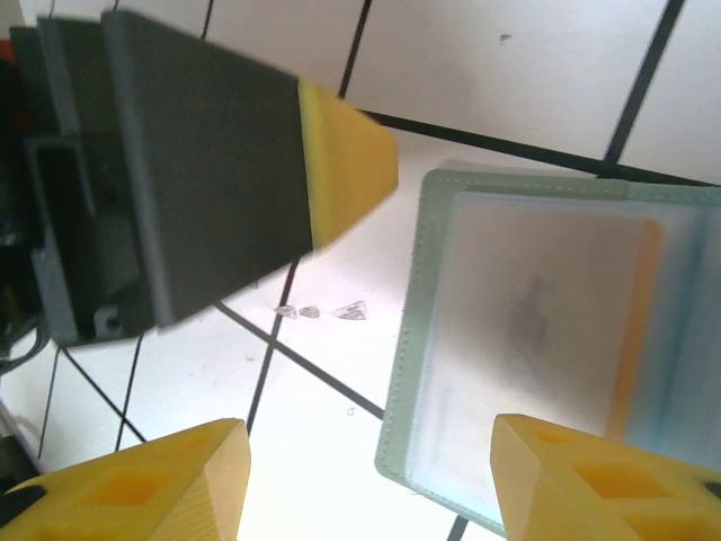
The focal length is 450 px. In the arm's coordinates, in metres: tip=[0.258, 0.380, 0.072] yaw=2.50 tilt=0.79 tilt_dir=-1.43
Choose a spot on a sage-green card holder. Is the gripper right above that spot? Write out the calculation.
Sage-green card holder: pixel (530, 338)
Spot straight below the gripper: (472, 394)
Gap right in the picture: about 0.019 m
Gap up in the picture: about 0.018 m
Picture right, in the arm's axes = (cos(yaw), sin(yaw)) = (cos(2.50), sin(2.50)) = (-0.801, 0.598)
Picture up, in the arm's axes = (-sin(yaw), cos(yaw)) = (-0.598, -0.801)
Move = gap right * picture right + gap up * picture up = 0.019 * (-0.801, 0.598) + 0.018 * (-0.598, -0.801) = (-0.026, -0.003) m
Goal = tip + move = (0.258, 0.380) + (-0.026, -0.003) = (0.232, 0.377) m
Length of the move = sqrt((-0.026)^2 + (-0.003)^2) = 0.026 m
Lined up (within 0.02 m)? 0.026 >= 0.02, so no
